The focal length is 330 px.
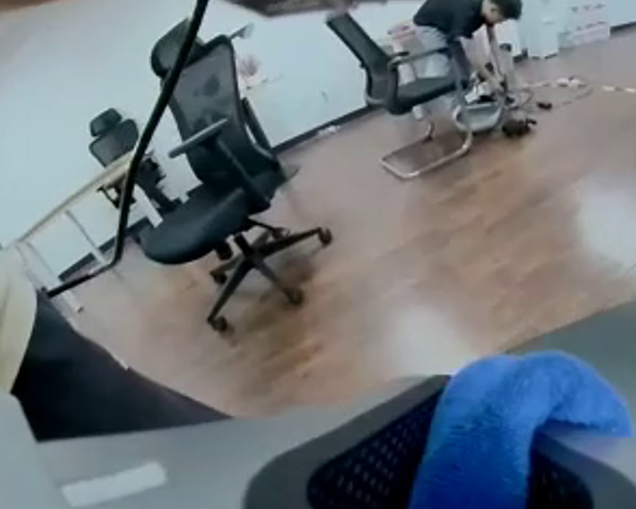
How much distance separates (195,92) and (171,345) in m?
1.097

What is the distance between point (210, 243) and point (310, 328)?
44.6 cm

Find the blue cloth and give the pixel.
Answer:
[492, 475]

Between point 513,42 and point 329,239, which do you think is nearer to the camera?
point 329,239

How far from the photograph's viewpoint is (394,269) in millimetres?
1240

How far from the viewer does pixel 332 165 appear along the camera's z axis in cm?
246.5

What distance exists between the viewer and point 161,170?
308.9 centimetres

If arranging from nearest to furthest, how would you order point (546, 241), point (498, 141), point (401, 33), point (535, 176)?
point (546, 241), point (535, 176), point (498, 141), point (401, 33)

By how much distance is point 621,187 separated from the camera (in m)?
0.886

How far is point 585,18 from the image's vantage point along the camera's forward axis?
2580 millimetres

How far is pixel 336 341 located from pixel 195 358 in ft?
2.194

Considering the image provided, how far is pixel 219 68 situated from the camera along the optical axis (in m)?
1.242

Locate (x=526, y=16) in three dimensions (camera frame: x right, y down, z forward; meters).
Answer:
(2.125, -2.762, 2.604)

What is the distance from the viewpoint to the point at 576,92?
5.543ft

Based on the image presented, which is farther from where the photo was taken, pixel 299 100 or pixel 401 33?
pixel 299 100

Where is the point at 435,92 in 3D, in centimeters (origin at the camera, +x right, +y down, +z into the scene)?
(55.4, -84.2, 148.7)

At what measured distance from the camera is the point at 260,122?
3.284 m

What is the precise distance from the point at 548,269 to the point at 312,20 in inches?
122.39
